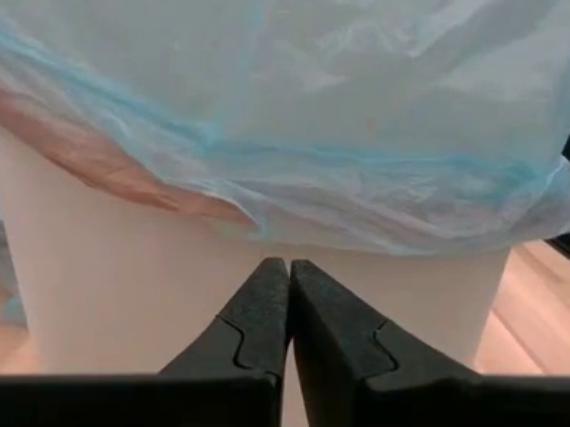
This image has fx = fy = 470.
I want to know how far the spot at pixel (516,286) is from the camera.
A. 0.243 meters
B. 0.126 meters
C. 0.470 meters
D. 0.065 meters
C
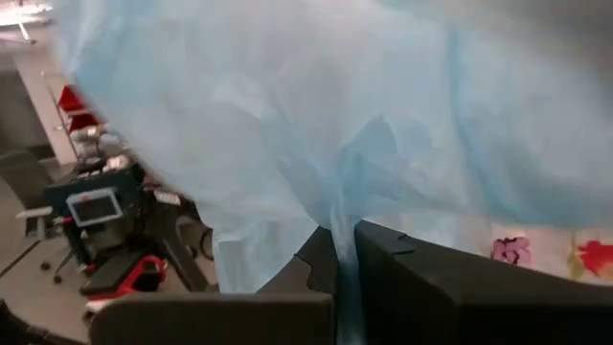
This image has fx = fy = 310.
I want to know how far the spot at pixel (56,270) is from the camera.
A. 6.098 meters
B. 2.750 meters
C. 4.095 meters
B
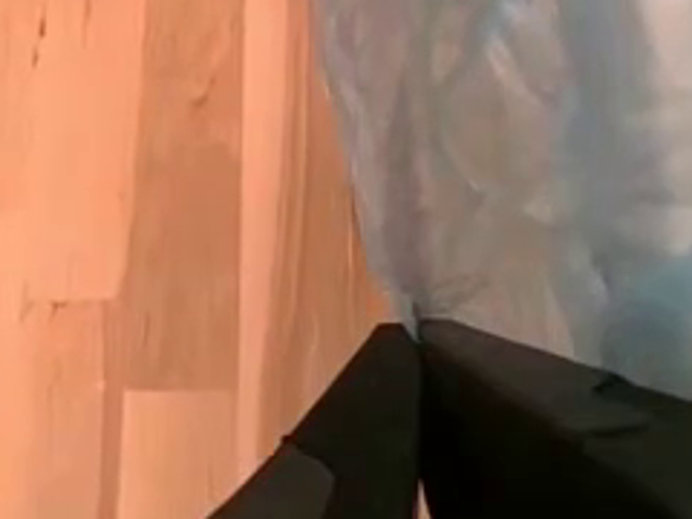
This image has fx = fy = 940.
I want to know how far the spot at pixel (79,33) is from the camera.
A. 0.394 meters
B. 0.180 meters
A
